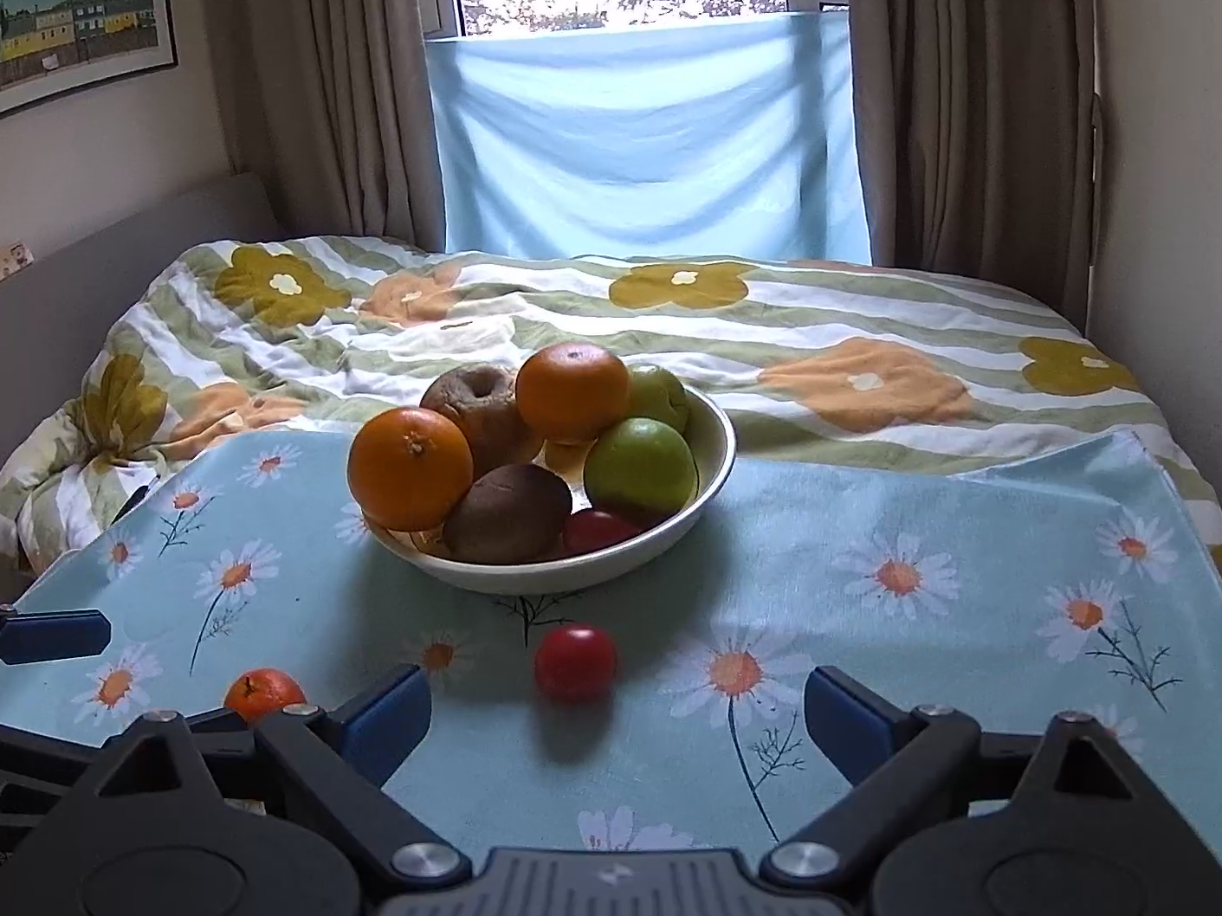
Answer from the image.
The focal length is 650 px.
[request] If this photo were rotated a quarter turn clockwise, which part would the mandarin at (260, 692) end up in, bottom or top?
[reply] top
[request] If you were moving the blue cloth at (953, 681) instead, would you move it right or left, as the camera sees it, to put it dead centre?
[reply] left
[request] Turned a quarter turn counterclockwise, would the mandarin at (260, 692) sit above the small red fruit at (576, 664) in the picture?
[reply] no
